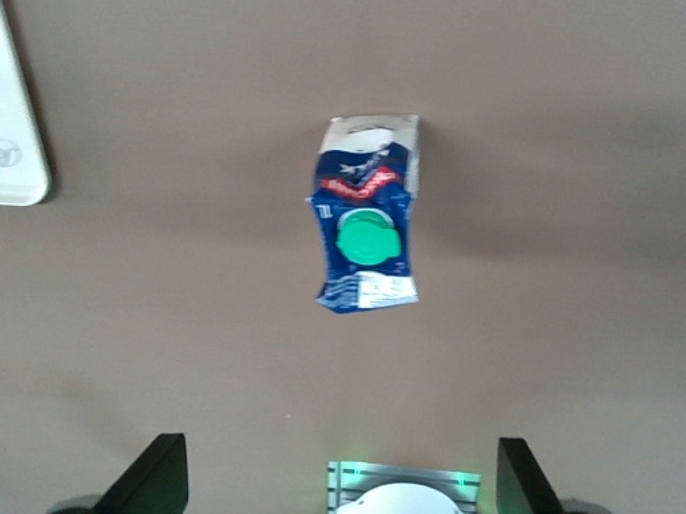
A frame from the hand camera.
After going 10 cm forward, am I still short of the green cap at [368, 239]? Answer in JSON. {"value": true}
